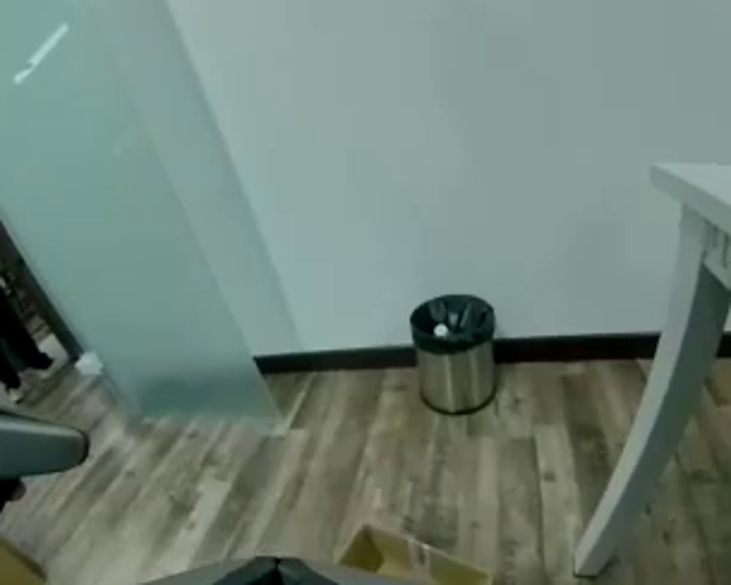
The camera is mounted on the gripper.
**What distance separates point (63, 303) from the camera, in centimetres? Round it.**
115 centimetres

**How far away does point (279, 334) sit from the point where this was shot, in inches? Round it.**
55 inches

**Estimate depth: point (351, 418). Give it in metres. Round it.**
1.16 metres

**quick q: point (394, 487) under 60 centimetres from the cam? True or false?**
false

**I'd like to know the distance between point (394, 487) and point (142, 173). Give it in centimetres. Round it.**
108 centimetres

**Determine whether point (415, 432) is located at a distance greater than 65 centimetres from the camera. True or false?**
true

